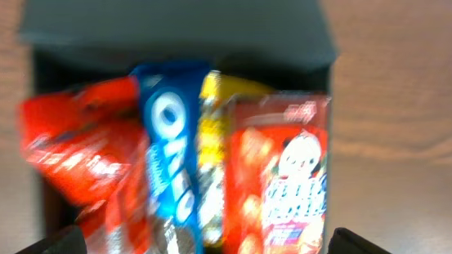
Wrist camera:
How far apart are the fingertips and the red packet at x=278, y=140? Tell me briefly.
About 3.6 inches from the red packet at x=278, y=140.
